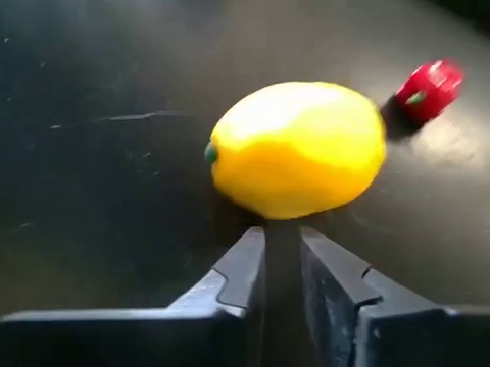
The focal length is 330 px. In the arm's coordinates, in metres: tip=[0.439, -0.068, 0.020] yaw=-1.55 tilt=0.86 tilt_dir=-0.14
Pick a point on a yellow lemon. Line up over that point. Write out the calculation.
Yellow lemon: at (295, 148)
Going straight down, the gripper lands at: (269, 262)
Gap right in the picture: about 0.000 m
Gap up in the picture: about 0.026 m
Picture right, in the arm's axes = (cos(yaw), sin(yaw)) = (cos(-1.55), sin(-1.55)) = (0.021, -1.000)
Picture up, in the arm's axes = (-sin(yaw), cos(yaw)) = (1.000, 0.021)
Move = gap right * picture right + gap up * picture up = 0.000 * (0.021, -1.000) + 0.026 * (1.000, 0.021) = (0.026, 0.001) m
Target = tip + move = (0.439, -0.068) + (0.026, 0.001) = (0.465, -0.067) m
Length of the move = sqrt(0.026^2 + 0.001^2) = 0.026 m
Lined up before the move (within 0.02 m)? 0.026 >= 0.02, so no
